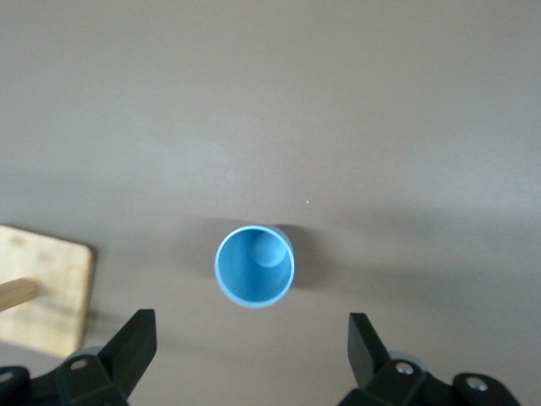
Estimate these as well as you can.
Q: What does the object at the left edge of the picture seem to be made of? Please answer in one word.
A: Wood
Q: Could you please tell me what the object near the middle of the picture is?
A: It is a blue cup.
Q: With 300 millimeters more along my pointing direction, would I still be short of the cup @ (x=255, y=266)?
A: No
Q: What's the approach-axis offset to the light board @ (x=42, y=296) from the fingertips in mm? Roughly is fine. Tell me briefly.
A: Roughly 279 millimeters.
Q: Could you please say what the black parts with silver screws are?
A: They appear to be the fingers of the gripper.
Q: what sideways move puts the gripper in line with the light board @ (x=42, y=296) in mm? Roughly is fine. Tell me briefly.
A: Something like 310 millimeters left.
